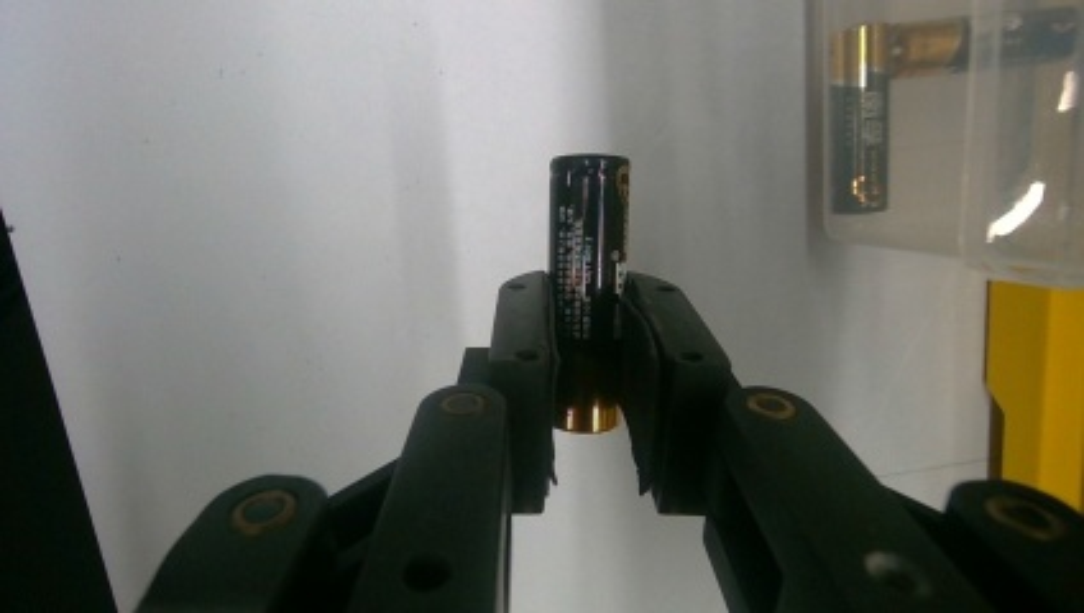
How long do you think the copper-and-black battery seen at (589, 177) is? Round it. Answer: 5 cm.
